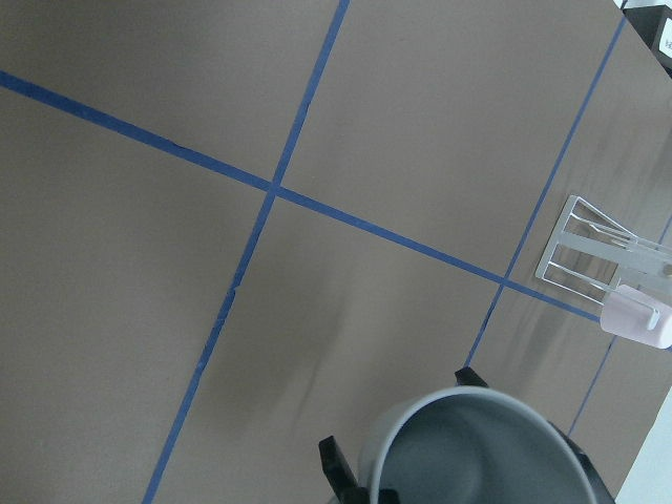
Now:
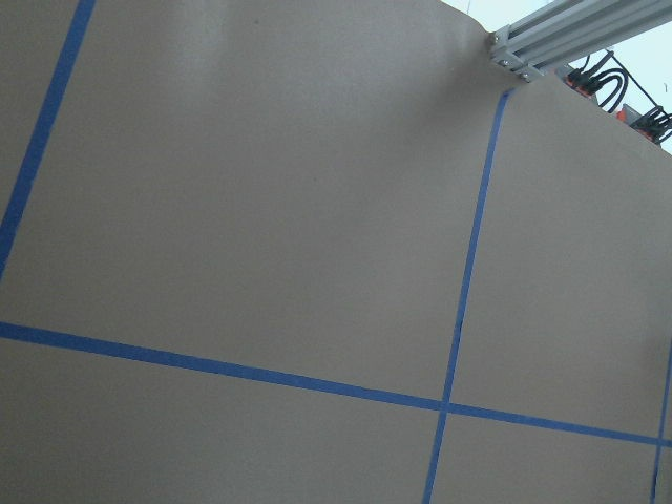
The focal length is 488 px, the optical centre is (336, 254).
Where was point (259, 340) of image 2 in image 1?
[37, 49]
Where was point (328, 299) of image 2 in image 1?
[137, 25]
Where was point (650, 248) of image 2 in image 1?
[548, 86]
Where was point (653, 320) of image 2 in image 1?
[530, 163]
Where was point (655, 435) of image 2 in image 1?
[501, 274]
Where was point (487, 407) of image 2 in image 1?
[324, 202]
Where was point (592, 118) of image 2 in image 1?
out of view
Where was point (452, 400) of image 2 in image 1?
[283, 184]
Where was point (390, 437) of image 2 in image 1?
[202, 203]
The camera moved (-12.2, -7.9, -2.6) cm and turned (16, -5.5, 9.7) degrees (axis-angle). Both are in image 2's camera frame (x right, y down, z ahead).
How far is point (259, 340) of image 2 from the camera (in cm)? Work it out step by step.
In image 1: (37, 49)
Lens distortion: small
Corrected for the turn = (37, 49) rotated by (-16, 5.5, -9.7) degrees = (97, 244)
Disparity in x = 97 - 259 = -162 px
Pixels from centre = 97 - 336 = -239 px
Depth = (focal length * move right - pixels from centre * move ahead) / disparity = (488 * (-12.2) - (-239) * (-2.6)) / (-162) = (-5953.6 - 621.4) / (-162) = -6575 / (-162) = 40.6 cm
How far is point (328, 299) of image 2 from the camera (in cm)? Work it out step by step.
In image 1: (137, 25)
Lens distortion: small
Corrected for the turn = (137, 25) rotated by (-16, 5.5, -9.7) degrees = (181, 208)
Disparity in x = 181 - 328 = -147 px
Pixels from centre = 181 - 336 = -155 px
Depth = (focal length * move right - pixels from centre * move ahead) / disparity = (488 * (-12.2) - (-155) * (-2.6)) / (-147) = (-5953.6 - 403) / (-147) = -6356.6 / (-147) = 43.2 cm
